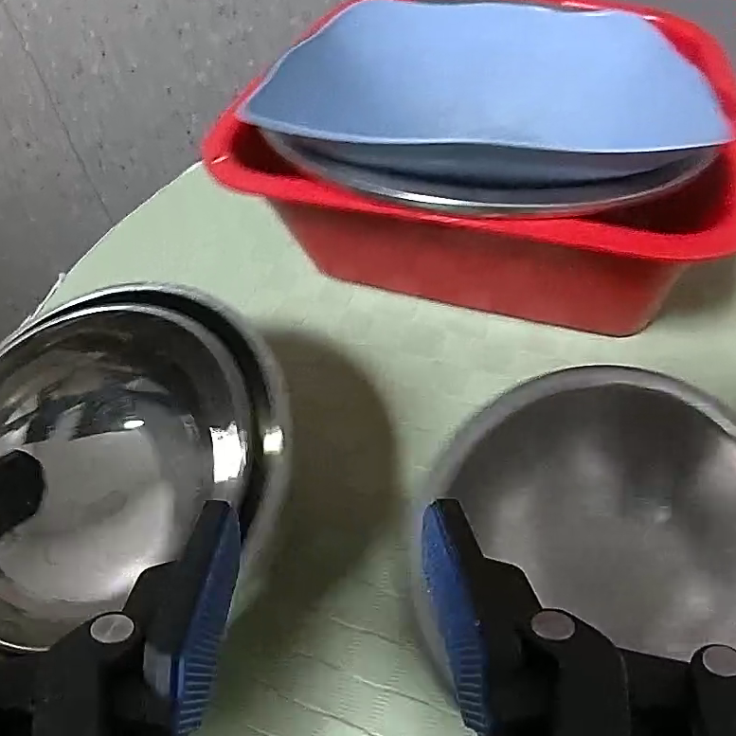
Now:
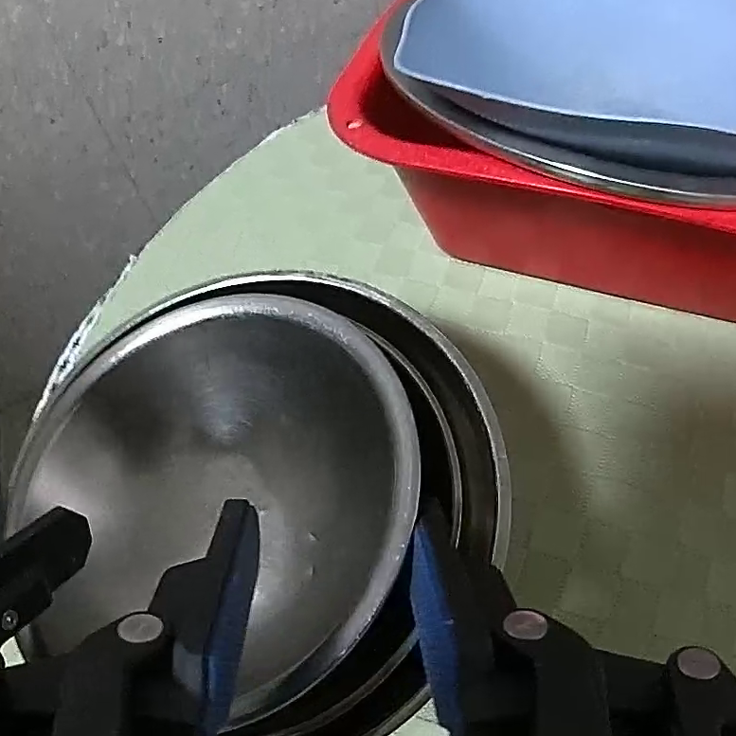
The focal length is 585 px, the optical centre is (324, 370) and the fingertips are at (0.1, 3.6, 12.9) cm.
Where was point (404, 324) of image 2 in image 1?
[236, 333]
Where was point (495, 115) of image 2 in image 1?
[330, 149]
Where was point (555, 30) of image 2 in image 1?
[436, 66]
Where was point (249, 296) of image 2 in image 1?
[124, 304]
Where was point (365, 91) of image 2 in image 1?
[236, 131]
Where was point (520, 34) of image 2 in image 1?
[401, 71]
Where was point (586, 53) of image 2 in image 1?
[461, 85]
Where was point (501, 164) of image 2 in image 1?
[339, 192]
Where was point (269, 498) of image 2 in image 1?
[163, 482]
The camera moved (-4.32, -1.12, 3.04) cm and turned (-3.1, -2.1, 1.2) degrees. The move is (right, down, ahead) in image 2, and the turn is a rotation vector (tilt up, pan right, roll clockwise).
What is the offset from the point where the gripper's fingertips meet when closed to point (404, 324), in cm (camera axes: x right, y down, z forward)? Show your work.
In image 1: (236, 333)
Lens distortion: small
Without the rotation = (236, 333) rotated by (3.1, 2.1, -1.2) degrees = (256, 303)
Shift in x = 256 - 404 = -148 px
Pixels from centre = 256 - 324 = -68 px
Depth = (focal length * move right - pixels from centre * move ahead) / shift = (585 * (-4.32) - (-68) * 3.04) / (-148) = (-2527.2 - (-206.72)) / (-148) = -2320.48 / (-148) = 15.7 cm
Right of the camera = (x - centre x) * depth / focal length = (404 - 324) * 15.7 / 585 = 2.1 cm
Down from the camera = (y - centre y) * depth / focal length = (324 - 370) * 15.7 / 585 = -1.2 cm
From the fingertips = (right, down, depth) - fingertips = (2.1, -1.2, 15.7) - (0.1, 3.6, 12.9) = (2.0, -4.8, 2.8) cm
If I closed now, would that point be between the fingertips? no
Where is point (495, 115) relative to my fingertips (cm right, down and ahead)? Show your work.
In image 1: (330, 149)
Lens distortion: too large to triangulate
Depth ≈ 14.8 cm
Right of the camera ≈ 4.8 cm
Down from the camera ≈ -7.2 cm
From the fingertips = (right, down, depth) - fingertips = (4.8, -7.2, 14.8) - (0.1, 3.6, 12.9) = (4.7, -10.8, 1.9) cm
If I closed now, would that point be between the fingertips? no
